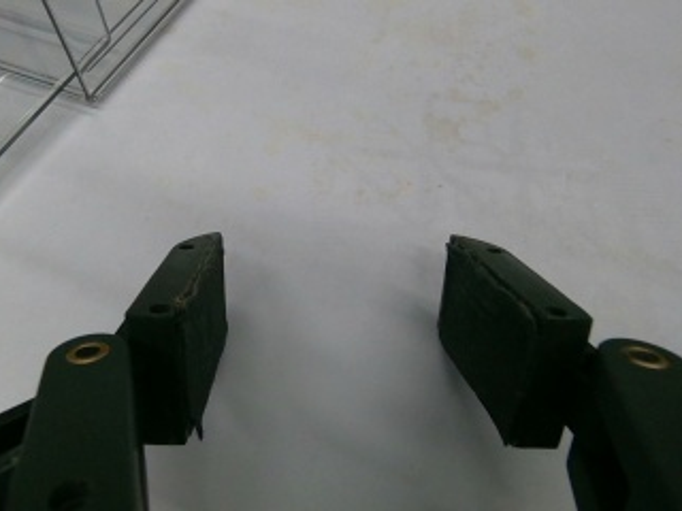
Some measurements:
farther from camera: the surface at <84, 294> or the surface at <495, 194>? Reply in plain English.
It's the surface at <495, 194>.
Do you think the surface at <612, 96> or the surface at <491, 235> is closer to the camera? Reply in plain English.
Pretty sure it's the surface at <491, 235>.
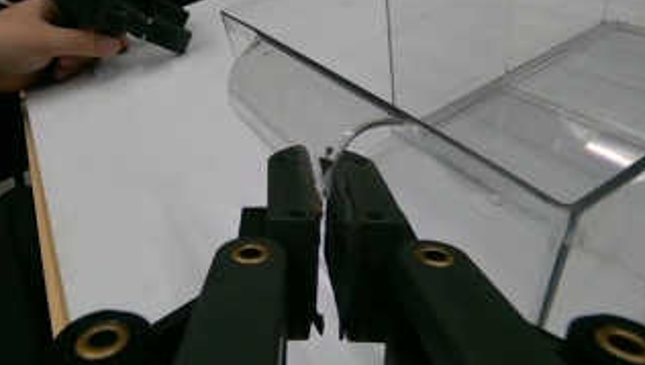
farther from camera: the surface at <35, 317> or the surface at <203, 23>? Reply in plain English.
It's the surface at <203, 23>.
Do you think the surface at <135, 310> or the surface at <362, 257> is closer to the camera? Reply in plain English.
Pretty sure it's the surface at <362, 257>.
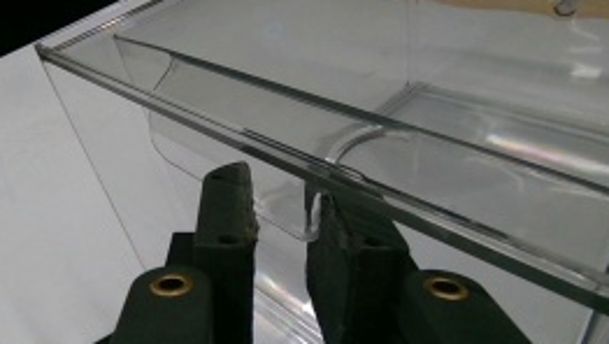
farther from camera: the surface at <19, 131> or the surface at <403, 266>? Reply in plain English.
It's the surface at <19, 131>.
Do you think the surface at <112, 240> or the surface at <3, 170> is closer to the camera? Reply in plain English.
Pretty sure it's the surface at <112, 240>.
